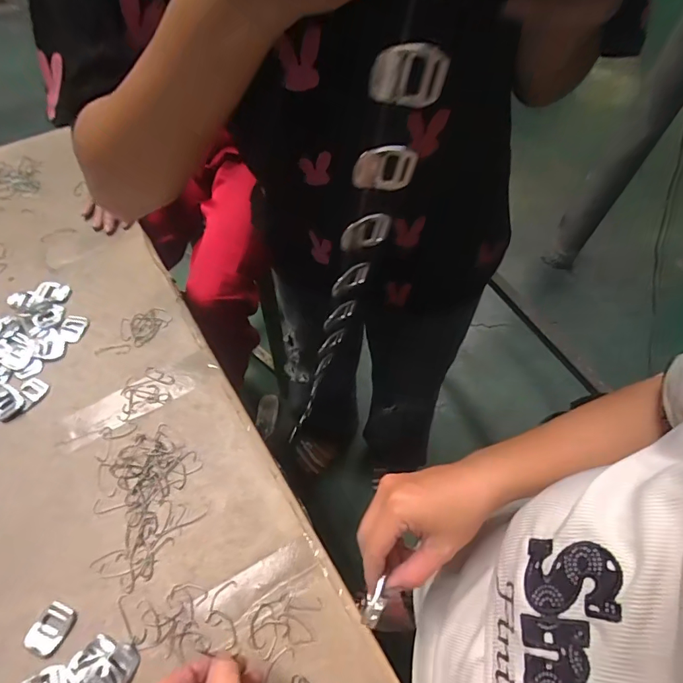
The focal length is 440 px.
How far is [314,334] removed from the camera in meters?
0.774

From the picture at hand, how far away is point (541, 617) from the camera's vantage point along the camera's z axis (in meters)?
0.229

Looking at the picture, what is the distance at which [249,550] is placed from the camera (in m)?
0.436

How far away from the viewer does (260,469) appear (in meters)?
0.480

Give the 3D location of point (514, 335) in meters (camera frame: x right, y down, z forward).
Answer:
(0.602, -0.020, 1.541)

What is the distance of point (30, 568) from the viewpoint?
426mm

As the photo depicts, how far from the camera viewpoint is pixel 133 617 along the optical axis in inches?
15.99

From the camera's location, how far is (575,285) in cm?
150.9

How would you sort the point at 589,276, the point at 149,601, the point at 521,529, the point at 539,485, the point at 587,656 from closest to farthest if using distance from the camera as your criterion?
1. the point at 587,656
2. the point at 521,529
3. the point at 539,485
4. the point at 149,601
5. the point at 589,276

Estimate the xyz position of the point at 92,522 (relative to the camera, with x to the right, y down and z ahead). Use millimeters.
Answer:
(-252, 184, 449)

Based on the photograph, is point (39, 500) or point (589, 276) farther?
point (589, 276)

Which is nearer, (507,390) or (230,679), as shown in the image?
(230,679)

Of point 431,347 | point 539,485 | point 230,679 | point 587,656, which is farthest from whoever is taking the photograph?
point 431,347

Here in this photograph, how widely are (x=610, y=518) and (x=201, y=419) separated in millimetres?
407

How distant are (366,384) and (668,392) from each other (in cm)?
98.0

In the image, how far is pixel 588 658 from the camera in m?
0.203

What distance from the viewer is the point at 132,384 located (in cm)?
52.6

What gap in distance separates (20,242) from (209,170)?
0.336m

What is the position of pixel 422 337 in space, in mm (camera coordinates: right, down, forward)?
(132, -7, 721)

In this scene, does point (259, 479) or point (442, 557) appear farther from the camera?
point (259, 479)

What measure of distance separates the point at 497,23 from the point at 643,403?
0.305 metres

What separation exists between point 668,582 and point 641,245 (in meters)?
1.550

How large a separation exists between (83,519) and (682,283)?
1900 millimetres
